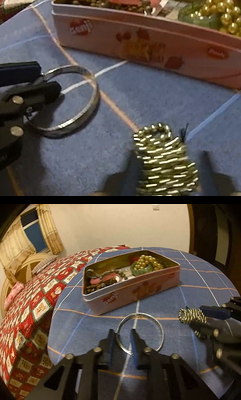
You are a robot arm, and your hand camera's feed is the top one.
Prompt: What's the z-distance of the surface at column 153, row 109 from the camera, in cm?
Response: 16.0

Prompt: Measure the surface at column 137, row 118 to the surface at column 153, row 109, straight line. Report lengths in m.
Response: 0.015

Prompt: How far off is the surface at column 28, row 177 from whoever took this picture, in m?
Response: 0.125

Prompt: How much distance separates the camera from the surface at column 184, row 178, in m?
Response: 0.117

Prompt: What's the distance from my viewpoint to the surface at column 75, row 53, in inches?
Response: 8.4

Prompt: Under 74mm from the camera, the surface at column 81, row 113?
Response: no

